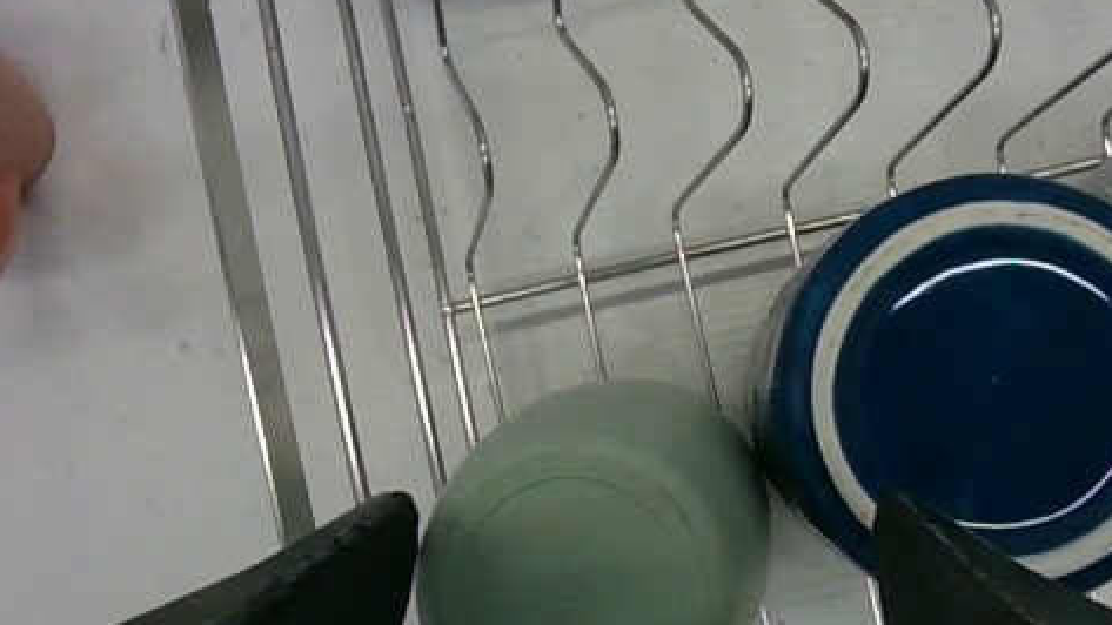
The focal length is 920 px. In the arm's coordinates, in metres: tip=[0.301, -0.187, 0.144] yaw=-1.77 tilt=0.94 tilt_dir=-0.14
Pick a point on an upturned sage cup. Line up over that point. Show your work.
Upturned sage cup: pixel (595, 593)
Going straight down, the gripper lands at: (636, 562)
Offset right in the image ~ -0.005 m
Offset up in the image ~ -0.005 m
Image right, in the arm's axes = (cos(yaw), sin(yaw)) = (cos(-1.77), sin(-1.77)) = (-0.198, -0.980)
Image up, in the arm's axes = (-sin(yaw), cos(yaw)) = (0.980, -0.198)
Move = offset right * image right + offset up * image up = -0.005 * (-0.198, -0.980) + (-0.005) * (0.980, -0.198) = (-0.004, 0.006) m
Goal = tip + move = (0.301, -0.187) + (-0.004, 0.006) = (0.297, -0.181) m
Distance to move = sqrt((-0.004)**2 + 0.006**2) = 0.007 m
Lined up already (within 0.02 m)? 0.007 < 0.02, so yes
